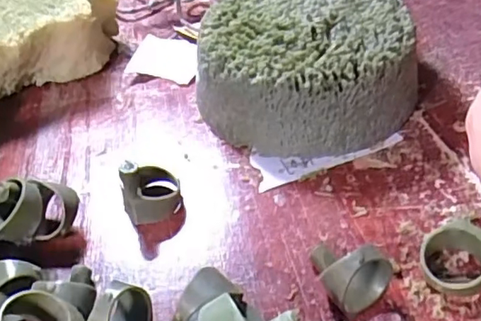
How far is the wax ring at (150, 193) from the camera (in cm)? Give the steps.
Edges: (150, 165), (150, 224)
Physical size ≈ 2.6 cm
Size in the image = 224 - 165 = 59 px
Focal length ≈ 560 px
Distance = focal length × physical size / size in the image = 560 × 2.6 / 59 = 24.7 cm
